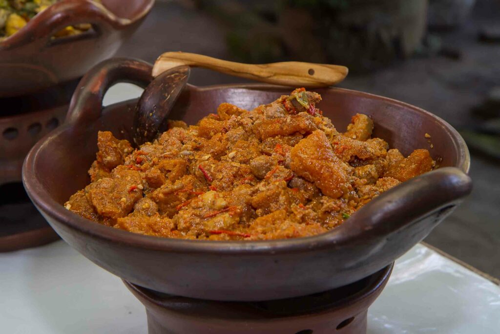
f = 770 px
- Euclidean distance the coconut shell spoon at (158, 103) to the food in bowl at (244, 173) (cm): 12.9
- the food in bowl at (244, 173) actual length (cm): 26.5
- the meat chunk at (320, 165)/the coconut shell spoon at (158, 103) farther from lens: coconut shell spoon
